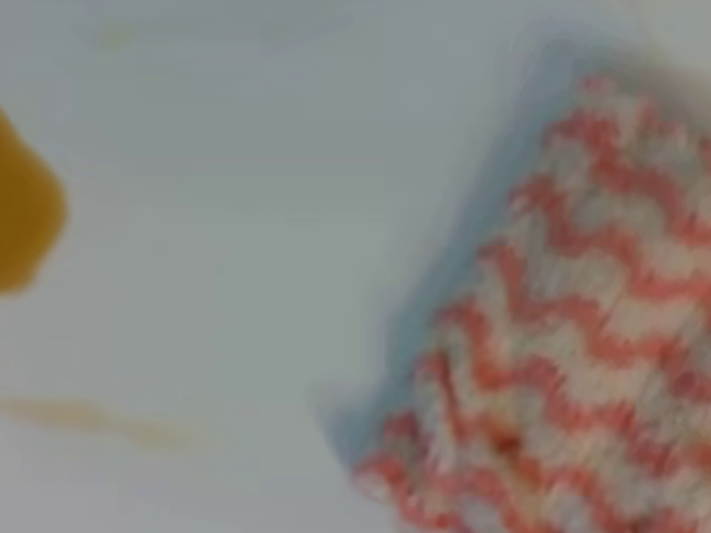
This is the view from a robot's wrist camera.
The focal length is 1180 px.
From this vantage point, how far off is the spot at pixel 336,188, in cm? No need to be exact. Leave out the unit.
28
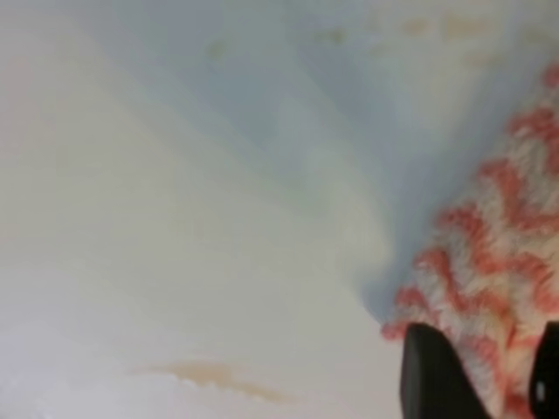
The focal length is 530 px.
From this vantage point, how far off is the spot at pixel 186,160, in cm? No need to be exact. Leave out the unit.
18
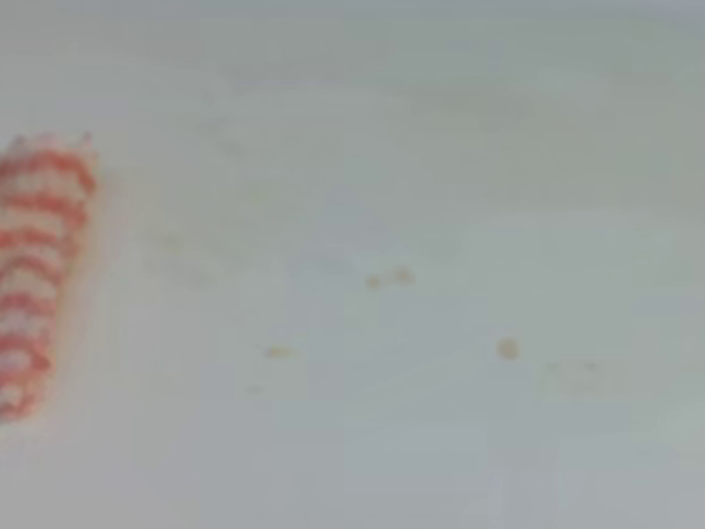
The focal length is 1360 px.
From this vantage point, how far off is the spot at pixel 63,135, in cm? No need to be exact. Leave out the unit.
48
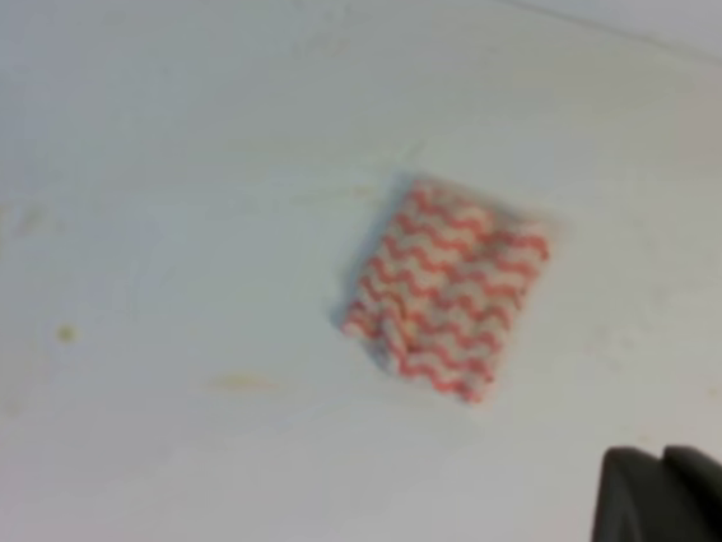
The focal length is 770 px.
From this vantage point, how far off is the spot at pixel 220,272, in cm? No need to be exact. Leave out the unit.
45
